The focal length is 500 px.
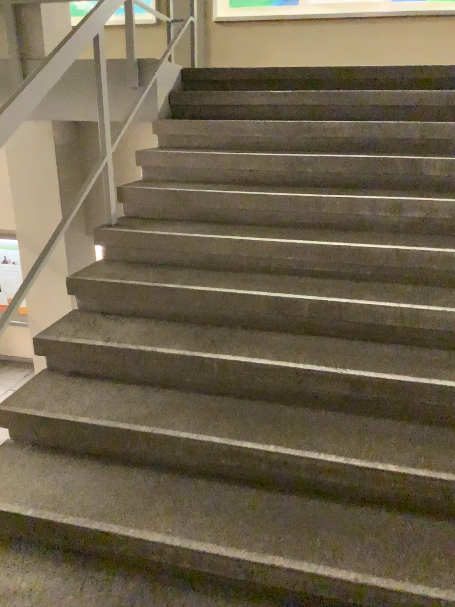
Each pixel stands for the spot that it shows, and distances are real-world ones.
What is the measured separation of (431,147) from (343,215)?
2.32 feet

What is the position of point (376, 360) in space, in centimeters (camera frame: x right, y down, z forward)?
(56, 24, 188)

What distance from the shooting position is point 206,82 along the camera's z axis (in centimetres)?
333

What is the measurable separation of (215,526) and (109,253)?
143cm

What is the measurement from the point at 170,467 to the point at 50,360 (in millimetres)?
724

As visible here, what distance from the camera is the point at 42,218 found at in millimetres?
3467

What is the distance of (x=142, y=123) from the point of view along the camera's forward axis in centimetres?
341

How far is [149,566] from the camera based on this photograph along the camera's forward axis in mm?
1566

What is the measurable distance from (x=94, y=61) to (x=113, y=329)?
3.74 ft

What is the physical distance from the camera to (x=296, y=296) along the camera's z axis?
2.07 metres

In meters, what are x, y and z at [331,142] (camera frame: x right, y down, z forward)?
(0.60, -0.88, 2.85)

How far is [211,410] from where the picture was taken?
1826 millimetres

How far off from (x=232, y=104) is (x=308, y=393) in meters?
2.06

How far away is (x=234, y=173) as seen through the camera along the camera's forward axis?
2.73 m

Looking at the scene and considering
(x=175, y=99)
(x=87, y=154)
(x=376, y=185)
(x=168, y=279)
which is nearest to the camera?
(x=168, y=279)

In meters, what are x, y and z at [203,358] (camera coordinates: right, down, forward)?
(-0.09, 0.23, 1.88)

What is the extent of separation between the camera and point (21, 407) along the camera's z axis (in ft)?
6.01

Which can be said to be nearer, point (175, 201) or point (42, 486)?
point (42, 486)

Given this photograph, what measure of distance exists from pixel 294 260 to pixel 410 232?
564 millimetres

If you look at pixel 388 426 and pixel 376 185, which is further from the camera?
pixel 376 185

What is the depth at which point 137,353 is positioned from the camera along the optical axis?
195 centimetres

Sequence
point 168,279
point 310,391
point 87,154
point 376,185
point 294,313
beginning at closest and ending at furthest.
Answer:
point 310,391 < point 294,313 < point 168,279 < point 376,185 < point 87,154

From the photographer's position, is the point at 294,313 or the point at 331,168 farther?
the point at 331,168
